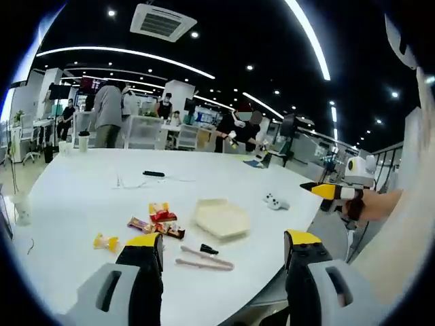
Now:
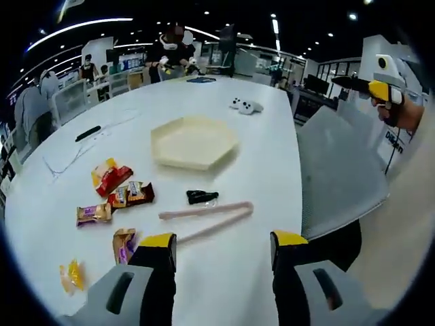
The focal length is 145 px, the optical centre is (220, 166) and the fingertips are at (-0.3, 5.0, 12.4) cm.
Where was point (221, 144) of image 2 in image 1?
[237, 226]
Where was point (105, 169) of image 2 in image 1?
[161, 208]
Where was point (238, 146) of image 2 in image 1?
[248, 232]
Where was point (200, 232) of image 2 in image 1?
[197, 263]
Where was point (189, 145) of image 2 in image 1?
[218, 219]
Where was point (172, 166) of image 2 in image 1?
[201, 227]
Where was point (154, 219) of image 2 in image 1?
[178, 248]
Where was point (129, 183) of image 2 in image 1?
[172, 223]
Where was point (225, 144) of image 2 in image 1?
[240, 227]
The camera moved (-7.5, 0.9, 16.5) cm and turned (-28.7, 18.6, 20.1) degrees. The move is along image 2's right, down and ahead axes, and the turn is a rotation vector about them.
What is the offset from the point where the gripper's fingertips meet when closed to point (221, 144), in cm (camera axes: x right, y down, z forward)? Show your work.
In image 1: (237, 226)
Lens distortion: too large to triangulate
Estimated depth ≈ 34.5 cm
Right of the camera ≈ 0.1 cm
Down from the camera ≈ -5.4 cm
Offset = (right, down, depth) − fingertips = (0.1, -5.4, 34.5) − (-0.3, 5.0, 12.4) = (0.4, -10.4, 22.1) cm
Would the fingertips close on that exact spot? no
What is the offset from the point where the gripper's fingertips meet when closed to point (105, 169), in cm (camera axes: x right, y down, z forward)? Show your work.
In image 1: (161, 208)
Lens distortion: too large to triangulate
Estimated depth ≈ 22.8 cm
Right of the camera ≈ -23.8 cm
Down from the camera ≈ 0.5 cm
Offset = (right, down, depth) − fingertips = (-23.8, 0.5, 22.8) − (-0.3, 5.0, 12.4) = (-23.5, -4.5, 10.4) cm
Would the fingertips close on that exact spot? no
